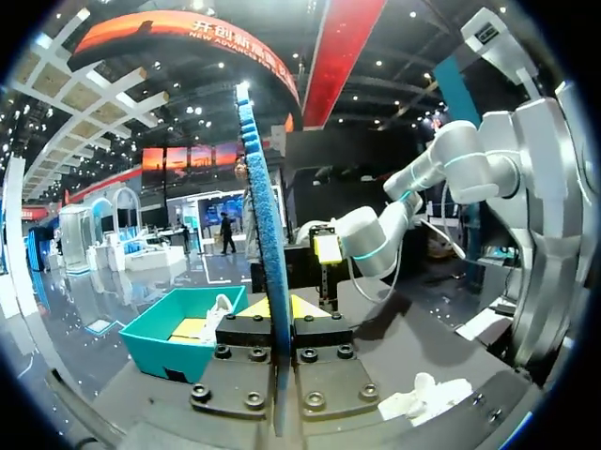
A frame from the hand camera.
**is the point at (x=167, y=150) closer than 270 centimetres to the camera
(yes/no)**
No.

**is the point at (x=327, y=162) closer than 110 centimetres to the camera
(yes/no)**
No.

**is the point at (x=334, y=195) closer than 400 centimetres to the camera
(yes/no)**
Yes.

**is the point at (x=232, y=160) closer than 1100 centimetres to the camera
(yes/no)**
Yes.

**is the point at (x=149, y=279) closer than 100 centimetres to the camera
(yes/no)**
No.

